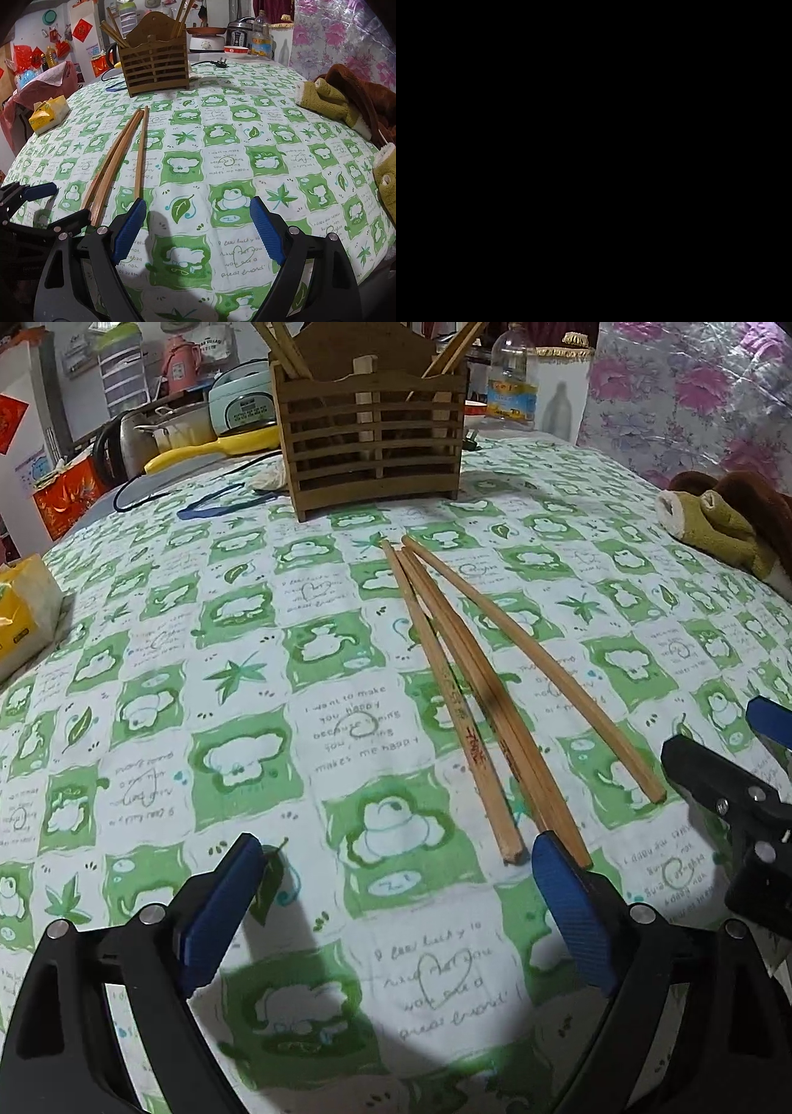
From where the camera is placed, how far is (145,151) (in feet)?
0.585

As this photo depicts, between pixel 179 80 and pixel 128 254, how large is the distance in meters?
0.314

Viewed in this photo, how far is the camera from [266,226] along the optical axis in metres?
0.080

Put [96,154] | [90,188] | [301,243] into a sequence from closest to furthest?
1. [301,243]
2. [90,188]
3. [96,154]

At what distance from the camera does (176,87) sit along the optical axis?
0.311 m

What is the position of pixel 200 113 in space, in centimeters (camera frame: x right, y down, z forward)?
(0.4, -6.9, 22.7)

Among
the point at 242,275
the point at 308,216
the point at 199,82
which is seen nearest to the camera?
the point at 242,275

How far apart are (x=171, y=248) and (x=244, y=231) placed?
59 mm

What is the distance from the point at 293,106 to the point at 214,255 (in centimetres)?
28.0

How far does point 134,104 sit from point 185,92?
0.106 meters

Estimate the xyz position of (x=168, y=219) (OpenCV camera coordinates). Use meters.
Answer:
(-0.025, 0.051, 0.119)

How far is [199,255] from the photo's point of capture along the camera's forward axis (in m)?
0.097

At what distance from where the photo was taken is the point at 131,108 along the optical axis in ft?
0.866

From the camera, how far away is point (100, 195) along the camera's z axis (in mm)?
133

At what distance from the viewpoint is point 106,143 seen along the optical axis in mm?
195

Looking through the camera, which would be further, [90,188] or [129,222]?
[90,188]

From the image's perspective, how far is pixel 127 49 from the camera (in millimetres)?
227

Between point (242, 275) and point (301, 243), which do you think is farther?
point (242, 275)

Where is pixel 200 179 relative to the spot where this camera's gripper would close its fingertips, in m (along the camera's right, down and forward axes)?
(0.001, -0.016, 0.016)

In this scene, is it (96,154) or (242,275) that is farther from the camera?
(96,154)

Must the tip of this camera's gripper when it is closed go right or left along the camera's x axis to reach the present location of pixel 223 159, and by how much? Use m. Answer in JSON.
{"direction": "right", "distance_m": 0.025}

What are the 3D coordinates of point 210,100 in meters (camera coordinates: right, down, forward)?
(0.023, -0.104, 0.257)

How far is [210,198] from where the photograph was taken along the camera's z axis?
13.0 cm

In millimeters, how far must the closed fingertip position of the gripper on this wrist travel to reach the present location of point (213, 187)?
18

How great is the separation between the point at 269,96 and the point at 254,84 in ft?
0.238

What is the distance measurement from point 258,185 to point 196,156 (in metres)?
0.073

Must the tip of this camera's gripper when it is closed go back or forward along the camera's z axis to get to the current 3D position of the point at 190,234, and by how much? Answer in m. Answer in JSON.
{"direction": "back", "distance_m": 0.020}
